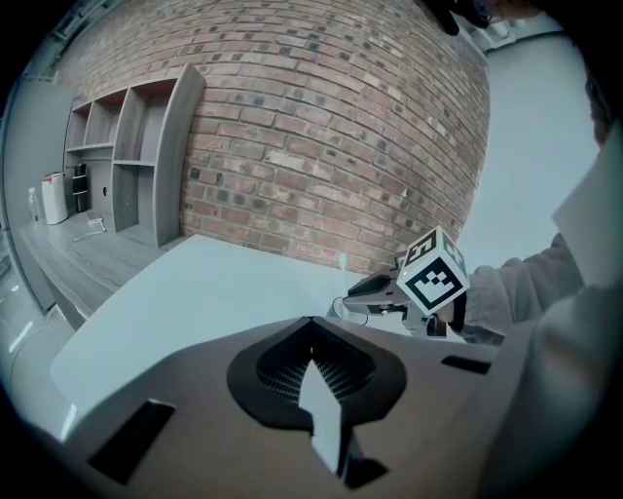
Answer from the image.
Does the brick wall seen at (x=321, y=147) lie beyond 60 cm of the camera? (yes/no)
No

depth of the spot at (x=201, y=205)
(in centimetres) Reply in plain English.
The spot at (x=201, y=205) sits about 45.6 cm away.

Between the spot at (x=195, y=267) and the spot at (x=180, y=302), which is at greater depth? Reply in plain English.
Probably the spot at (x=195, y=267).

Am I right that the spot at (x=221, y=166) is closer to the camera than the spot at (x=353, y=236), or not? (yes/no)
Yes

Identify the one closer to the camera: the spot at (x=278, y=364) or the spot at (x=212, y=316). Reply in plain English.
The spot at (x=278, y=364).

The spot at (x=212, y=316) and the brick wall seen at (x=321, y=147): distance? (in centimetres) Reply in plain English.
55.5 cm or so.

